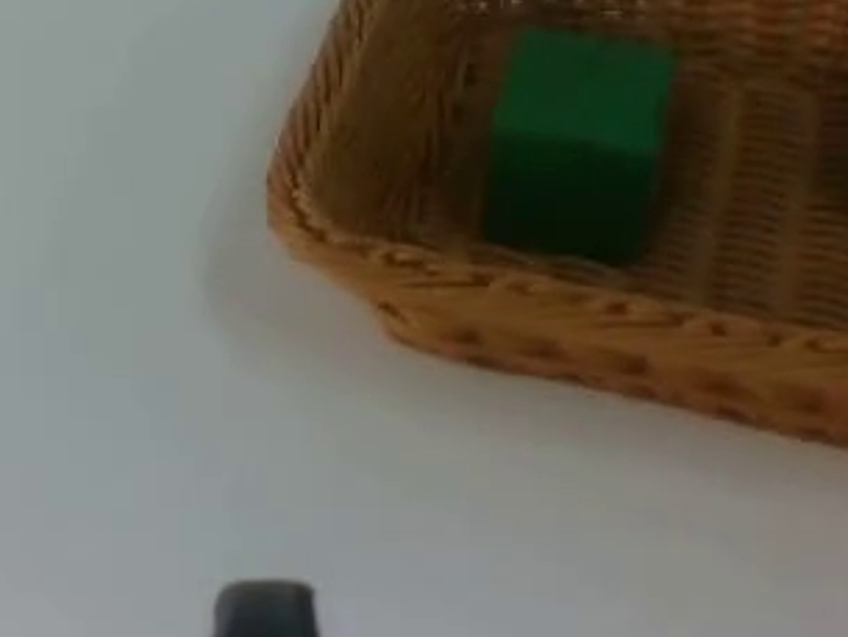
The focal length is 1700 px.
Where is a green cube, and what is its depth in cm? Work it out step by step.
Pixel: (576, 140)
Edge pixels: (558, 255), (592, 38)
Span in the image = √((592 − 558)² + (255 − 38)²) = 220 px
Physical span ≈ 6.7 cm
Depth = focal length × physical span / span in the image = 1700 × 6.7 / 220 = 51.8 cm
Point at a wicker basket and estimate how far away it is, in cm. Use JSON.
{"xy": [824, 4], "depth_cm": 56.1}
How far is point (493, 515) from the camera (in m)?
0.482
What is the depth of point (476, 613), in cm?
46.2
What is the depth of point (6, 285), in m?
0.555
